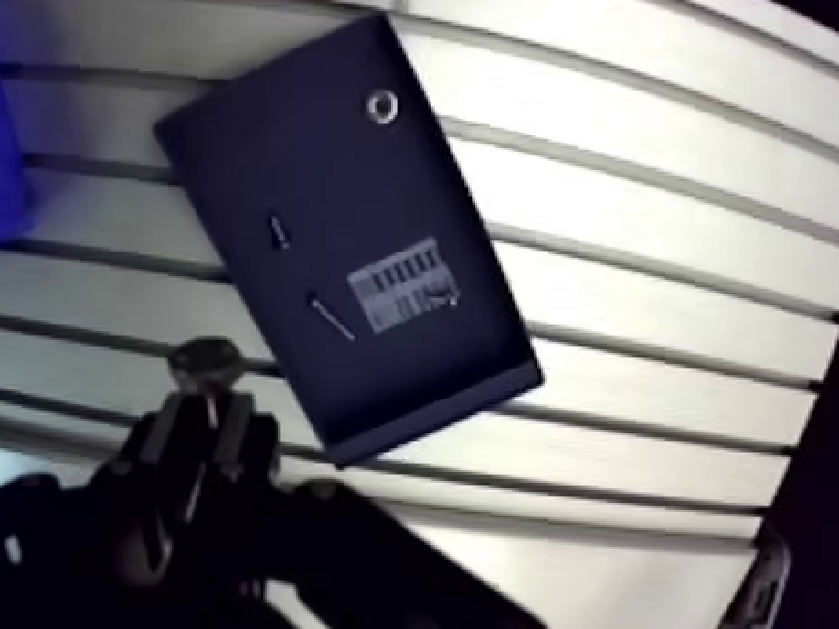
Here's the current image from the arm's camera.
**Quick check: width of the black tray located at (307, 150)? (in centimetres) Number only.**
12.9

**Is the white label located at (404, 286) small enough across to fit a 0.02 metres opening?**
no

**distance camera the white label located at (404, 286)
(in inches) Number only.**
14.6

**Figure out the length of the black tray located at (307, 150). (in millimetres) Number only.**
211

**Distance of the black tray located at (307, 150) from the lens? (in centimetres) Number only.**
34.8

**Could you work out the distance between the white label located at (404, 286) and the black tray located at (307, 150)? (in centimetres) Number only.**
8.8

